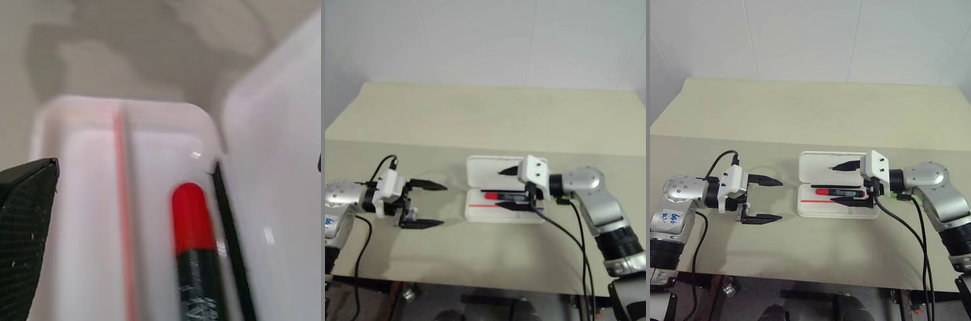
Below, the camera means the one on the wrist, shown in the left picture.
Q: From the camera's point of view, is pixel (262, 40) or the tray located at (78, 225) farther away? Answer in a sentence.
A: It would be pixel (262, 40).
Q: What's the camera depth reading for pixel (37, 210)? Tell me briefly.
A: Approximately 8.9 centimeters.
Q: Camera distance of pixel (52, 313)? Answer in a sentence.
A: That's 13.5 centimeters.
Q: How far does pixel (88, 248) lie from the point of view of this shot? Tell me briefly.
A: 15.3 centimeters or so.
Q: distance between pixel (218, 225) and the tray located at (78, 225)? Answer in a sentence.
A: They're about 5.9 centimeters apart.
